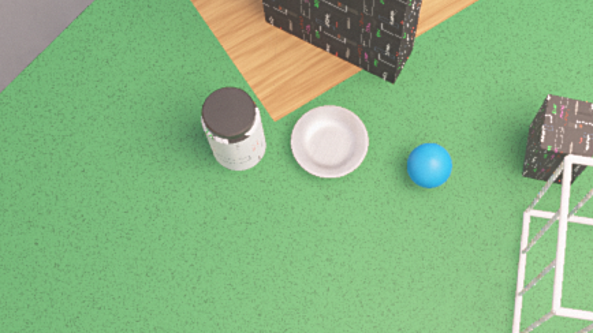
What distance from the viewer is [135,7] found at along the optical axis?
123.1 centimetres

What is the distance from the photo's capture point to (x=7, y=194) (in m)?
1.156

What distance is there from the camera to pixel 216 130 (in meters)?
1.038

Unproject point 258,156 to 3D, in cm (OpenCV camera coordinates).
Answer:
(-4.6, -1.3, 113.6)

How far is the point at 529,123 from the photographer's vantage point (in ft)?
3.801

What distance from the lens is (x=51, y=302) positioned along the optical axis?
3.648ft

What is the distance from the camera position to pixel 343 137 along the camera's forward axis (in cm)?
115.8

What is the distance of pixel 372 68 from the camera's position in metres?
1.172

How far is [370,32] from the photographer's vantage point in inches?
42.45

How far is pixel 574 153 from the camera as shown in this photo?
1.027 metres
